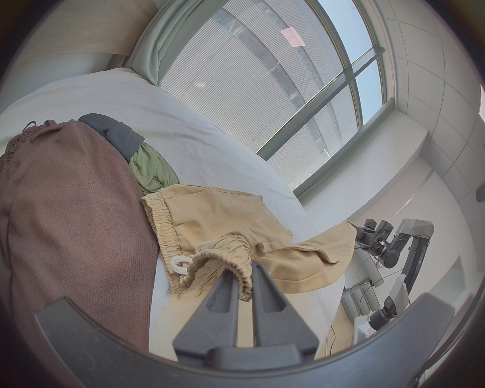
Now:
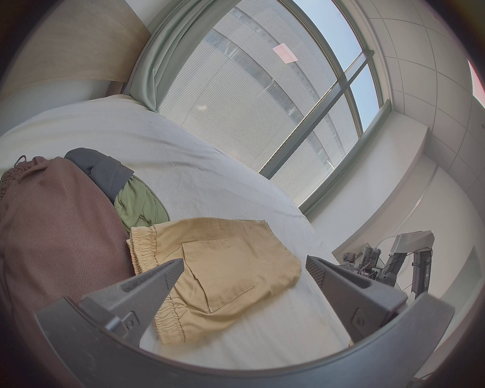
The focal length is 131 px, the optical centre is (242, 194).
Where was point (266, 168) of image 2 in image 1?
[264, 150]
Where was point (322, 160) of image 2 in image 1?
[319, 148]
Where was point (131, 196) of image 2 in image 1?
[145, 159]
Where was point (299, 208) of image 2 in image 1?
[293, 191]
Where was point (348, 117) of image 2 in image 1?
[350, 109]
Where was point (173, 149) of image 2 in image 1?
[177, 122]
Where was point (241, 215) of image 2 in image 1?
[240, 188]
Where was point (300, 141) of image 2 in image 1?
[299, 126]
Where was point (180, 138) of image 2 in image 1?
[183, 113]
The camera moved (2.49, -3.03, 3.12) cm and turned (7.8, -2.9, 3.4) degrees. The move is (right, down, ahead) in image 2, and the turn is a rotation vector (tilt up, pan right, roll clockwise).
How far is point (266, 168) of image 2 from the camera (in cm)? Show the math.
In image 1: (264, 150)
Lens distortion: small
Corrected for the turn = (264, 150) rotated by (-7.8, 2.9, -3.4) degrees = (268, 167)
Shift in x = 268 − 266 = 2 px, too small to triangulate
Depth ≈ 155.5 cm
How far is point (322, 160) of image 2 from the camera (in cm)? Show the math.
In image 1: (319, 148)
Lens distortion: too large to triangulate
Depth ≈ 170.7 cm
